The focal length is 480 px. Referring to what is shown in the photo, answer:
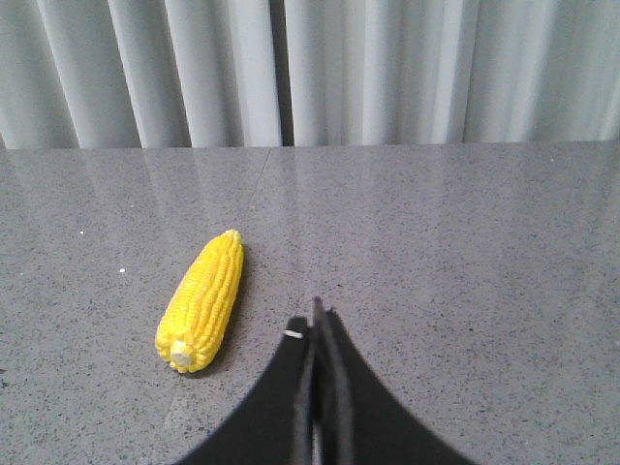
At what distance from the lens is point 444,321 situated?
41.8 cm

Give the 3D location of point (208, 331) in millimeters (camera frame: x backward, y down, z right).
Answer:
(-371, 86, -76)

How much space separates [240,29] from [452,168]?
36.7 cm

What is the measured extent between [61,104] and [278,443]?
0.874 metres

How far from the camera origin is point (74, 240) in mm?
562

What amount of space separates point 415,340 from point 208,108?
533 millimetres

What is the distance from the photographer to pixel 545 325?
16.06 inches

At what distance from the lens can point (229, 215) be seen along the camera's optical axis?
59.8 centimetres

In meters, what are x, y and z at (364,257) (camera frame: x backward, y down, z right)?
(-0.505, 0.038, 0.061)

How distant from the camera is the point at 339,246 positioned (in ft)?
1.724

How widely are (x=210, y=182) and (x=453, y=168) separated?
0.345 meters

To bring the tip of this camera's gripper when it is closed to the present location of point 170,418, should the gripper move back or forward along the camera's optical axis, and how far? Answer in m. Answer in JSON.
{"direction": "forward", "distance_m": 0.230}

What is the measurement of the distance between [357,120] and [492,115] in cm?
20.8

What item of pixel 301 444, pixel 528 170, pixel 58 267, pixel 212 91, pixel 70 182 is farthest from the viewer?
pixel 212 91

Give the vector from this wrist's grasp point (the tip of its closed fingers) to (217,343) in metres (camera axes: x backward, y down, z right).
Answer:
(-0.262, 0.065, -0.074)

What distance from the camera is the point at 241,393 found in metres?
0.362

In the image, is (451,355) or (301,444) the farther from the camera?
(451,355)

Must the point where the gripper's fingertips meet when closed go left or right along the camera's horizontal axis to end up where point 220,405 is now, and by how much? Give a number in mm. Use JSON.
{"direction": "left", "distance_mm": 67}

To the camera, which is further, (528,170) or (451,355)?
(528,170)

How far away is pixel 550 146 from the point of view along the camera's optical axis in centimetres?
72.2

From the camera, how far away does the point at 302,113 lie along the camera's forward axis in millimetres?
766

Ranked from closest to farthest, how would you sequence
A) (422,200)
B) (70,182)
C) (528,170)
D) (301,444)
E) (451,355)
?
1. (301,444)
2. (451,355)
3. (422,200)
4. (528,170)
5. (70,182)

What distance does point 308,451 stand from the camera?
0.065 m

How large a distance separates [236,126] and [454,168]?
1.193ft

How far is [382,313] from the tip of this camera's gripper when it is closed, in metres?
0.323

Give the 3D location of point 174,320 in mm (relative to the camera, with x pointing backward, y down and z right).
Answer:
(-369, 76, -102)

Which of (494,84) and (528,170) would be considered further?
(494,84)
